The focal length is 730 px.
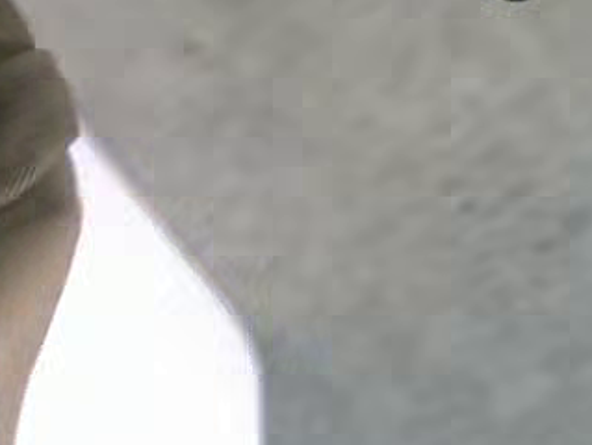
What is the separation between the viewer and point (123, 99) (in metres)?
0.549

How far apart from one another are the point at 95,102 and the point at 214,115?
9.3cm

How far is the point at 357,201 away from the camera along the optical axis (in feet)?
1.953

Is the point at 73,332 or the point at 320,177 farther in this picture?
the point at 320,177

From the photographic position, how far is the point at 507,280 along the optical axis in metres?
0.633

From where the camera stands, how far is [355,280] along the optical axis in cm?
62.4

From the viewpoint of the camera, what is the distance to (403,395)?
673 millimetres

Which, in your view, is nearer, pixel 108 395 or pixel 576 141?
pixel 108 395

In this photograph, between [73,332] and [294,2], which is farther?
[294,2]

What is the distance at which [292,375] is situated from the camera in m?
0.658

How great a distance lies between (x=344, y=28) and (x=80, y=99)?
207 millimetres

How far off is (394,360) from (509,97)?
244mm

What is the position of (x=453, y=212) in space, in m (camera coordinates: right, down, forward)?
(0.124, -0.009, 0.605)

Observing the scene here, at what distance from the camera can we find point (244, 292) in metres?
0.622

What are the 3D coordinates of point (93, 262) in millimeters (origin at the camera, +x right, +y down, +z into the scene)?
(-125, 25, 446)

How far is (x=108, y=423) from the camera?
36.7 centimetres

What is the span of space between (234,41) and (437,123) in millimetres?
167

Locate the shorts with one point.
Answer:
[19, 139]
